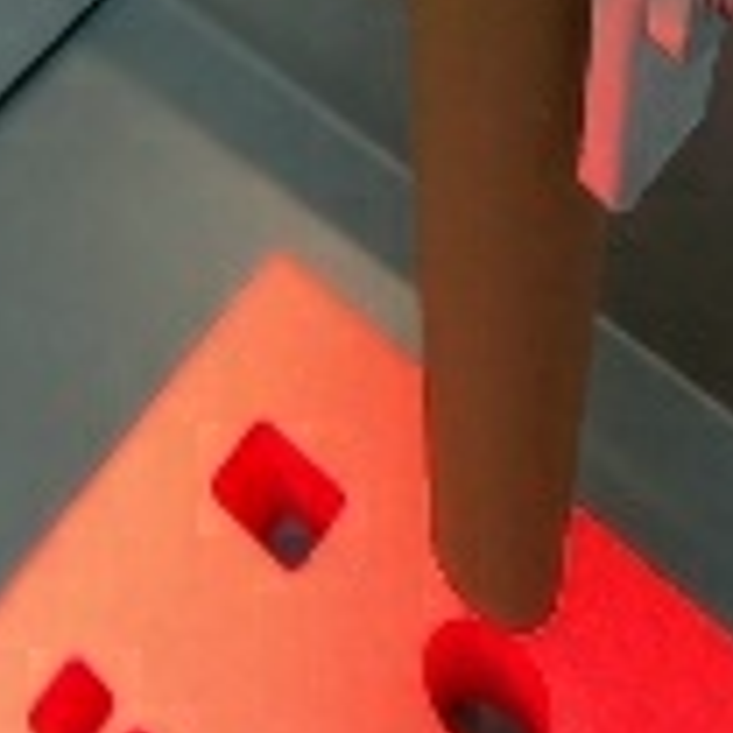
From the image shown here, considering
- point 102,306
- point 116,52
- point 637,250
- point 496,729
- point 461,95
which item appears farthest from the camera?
point 116,52

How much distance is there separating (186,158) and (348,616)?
188mm

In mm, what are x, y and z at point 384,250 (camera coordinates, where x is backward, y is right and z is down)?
(-415, 7, -33)

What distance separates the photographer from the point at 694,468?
366 millimetres

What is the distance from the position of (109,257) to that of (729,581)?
24.2cm

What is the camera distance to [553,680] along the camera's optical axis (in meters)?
0.29

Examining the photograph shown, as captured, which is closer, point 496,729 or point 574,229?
point 574,229

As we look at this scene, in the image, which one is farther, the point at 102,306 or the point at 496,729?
the point at 102,306

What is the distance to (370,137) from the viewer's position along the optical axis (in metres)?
0.43

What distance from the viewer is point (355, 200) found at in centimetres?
42.5

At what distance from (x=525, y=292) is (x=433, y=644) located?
153 mm

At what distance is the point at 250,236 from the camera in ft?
1.39

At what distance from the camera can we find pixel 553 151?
146 mm

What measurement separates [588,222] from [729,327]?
8.61 inches

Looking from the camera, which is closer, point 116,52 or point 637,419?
point 637,419

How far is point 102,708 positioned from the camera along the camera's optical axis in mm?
321

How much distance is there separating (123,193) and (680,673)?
256 mm

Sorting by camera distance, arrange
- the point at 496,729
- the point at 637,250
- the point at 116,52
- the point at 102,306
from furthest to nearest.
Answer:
the point at 116,52 → the point at 102,306 → the point at 637,250 → the point at 496,729

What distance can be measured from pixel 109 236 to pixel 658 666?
0.24 m

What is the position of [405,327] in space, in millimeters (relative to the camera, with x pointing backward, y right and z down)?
(-402, 15, -11)

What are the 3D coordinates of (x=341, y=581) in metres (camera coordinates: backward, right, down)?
(-0.311, -0.006, 0.044)

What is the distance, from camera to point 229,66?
460 mm

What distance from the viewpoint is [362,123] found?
0.43m
